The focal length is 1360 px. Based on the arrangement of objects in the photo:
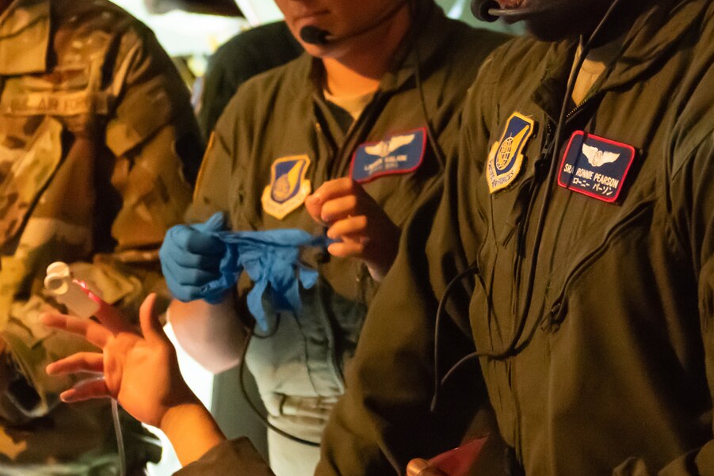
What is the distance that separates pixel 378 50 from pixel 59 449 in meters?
0.78

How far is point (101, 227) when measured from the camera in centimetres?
217

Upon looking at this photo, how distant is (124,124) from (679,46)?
1.11 metres

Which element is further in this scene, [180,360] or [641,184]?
[180,360]

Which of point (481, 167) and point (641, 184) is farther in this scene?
point (481, 167)

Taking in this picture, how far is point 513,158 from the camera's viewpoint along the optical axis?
138 cm

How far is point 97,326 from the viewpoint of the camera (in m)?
1.68

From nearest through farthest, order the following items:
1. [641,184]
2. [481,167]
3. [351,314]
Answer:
1. [641,184]
2. [481,167]
3. [351,314]

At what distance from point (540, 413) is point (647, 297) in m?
0.16

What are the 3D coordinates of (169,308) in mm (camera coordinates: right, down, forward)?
(-274, 103, 1996)

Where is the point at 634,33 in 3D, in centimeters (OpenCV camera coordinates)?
(26, -19, 127)

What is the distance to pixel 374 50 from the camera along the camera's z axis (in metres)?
2.06

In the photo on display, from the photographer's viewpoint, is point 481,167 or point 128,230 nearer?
point 481,167

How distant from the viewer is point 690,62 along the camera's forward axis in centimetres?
121

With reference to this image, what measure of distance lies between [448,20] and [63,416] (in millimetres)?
853

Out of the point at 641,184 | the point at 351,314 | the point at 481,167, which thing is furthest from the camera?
the point at 351,314

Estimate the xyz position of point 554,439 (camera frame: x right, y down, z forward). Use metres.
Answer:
(0.18, 0.18, 1.24)

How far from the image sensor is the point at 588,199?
4.11 ft

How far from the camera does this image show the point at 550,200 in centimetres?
131

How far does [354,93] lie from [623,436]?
982mm

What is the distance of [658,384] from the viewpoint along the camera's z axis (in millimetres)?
1199

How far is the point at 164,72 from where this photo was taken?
2.16 metres

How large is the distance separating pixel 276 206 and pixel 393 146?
21cm
